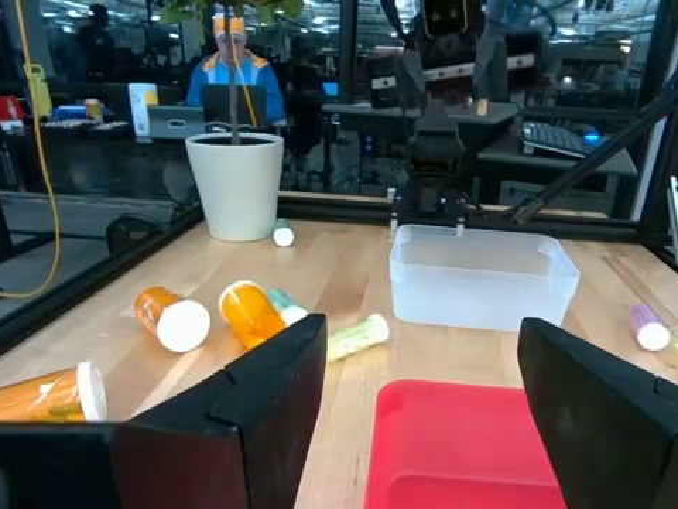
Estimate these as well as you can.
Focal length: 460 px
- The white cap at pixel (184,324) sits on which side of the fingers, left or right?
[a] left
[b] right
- [a]
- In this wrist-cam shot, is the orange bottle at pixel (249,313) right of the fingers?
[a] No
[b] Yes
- [a]
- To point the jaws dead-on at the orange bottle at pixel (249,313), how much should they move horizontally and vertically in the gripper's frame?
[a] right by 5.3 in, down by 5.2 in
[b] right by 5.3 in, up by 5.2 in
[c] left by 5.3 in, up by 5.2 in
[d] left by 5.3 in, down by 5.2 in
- [d]
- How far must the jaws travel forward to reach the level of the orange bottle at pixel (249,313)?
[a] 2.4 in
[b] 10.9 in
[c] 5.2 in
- [b]
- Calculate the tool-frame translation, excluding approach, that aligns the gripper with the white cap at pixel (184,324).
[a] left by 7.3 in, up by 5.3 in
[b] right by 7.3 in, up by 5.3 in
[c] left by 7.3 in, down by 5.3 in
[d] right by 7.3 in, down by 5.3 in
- [c]
